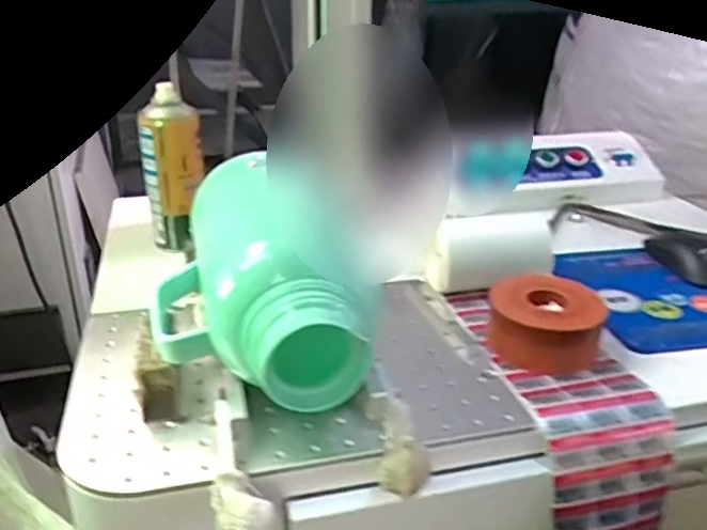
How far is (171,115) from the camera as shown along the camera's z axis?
72.8cm

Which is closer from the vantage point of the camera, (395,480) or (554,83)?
(395,480)

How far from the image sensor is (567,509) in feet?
1.666

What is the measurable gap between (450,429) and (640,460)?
15.6 centimetres

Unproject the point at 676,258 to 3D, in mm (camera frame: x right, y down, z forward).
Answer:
(378, -8, 772)

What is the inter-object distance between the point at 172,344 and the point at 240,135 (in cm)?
209.0

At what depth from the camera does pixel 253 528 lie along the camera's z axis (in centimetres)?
39.5

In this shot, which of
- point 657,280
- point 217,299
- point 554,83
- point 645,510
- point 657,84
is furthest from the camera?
point 554,83

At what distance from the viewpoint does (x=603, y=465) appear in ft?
1.673

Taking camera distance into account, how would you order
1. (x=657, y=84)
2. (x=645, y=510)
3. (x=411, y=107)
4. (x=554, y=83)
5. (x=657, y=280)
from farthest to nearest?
(x=554, y=83)
(x=657, y=84)
(x=411, y=107)
(x=657, y=280)
(x=645, y=510)

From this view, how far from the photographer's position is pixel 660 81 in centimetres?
158.5

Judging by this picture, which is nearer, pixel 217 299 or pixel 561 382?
pixel 217 299

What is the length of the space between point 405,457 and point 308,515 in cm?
8.6

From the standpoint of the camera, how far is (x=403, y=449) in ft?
1.448

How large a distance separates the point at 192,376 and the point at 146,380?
0.059m

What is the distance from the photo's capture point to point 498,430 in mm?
501

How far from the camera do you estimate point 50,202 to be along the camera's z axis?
4.482 feet

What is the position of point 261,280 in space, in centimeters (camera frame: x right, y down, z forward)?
(-6.6, 1.1, 47.4)

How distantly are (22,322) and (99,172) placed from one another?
70.0 centimetres

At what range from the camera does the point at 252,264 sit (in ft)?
1.590

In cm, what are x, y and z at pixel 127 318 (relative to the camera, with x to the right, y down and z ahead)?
(-21.7, 5.2, 63.3)

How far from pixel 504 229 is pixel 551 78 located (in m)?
1.256

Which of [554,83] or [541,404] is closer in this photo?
[541,404]
